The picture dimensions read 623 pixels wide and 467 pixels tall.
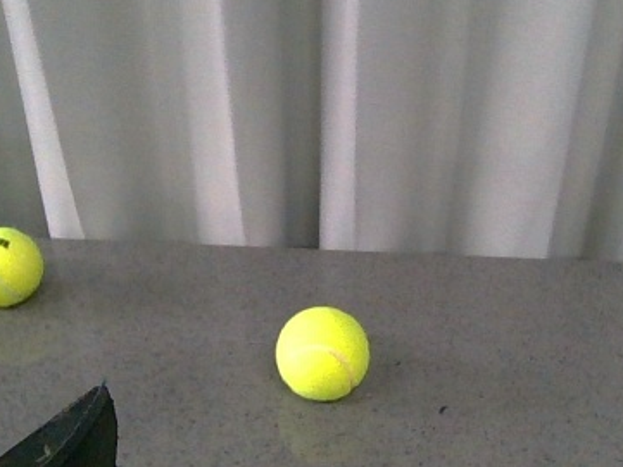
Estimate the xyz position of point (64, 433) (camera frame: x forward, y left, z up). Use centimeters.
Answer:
(8.6, 3.1, -2.5)

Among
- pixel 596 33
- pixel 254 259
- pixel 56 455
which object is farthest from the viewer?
pixel 254 259

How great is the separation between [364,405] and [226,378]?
11.0 centimetres

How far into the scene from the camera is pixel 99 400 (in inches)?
3.76

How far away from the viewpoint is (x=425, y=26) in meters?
0.620

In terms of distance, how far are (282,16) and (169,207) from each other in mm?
246

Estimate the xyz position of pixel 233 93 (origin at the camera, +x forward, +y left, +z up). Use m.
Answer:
(0.634, 0.070, 0.127)

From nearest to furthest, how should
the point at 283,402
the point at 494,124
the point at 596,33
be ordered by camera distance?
1. the point at 283,402
2. the point at 596,33
3. the point at 494,124

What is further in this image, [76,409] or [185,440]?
[185,440]

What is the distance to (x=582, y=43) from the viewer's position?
585mm

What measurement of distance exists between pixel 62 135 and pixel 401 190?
0.334m

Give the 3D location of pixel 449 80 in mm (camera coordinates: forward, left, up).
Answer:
(653, -131, 146)

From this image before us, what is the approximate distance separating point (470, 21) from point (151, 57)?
0.301 meters

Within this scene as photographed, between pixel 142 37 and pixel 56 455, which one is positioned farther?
pixel 142 37

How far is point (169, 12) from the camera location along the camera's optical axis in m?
0.633

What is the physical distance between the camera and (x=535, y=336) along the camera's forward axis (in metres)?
0.589

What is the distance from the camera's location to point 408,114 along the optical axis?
2.155 feet

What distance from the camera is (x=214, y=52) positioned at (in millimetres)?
618

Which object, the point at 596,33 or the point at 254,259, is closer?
the point at 596,33

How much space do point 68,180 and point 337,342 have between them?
356 mm

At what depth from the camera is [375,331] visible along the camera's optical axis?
0.594 metres

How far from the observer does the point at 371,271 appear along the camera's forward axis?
688mm

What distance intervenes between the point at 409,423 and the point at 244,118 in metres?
0.323
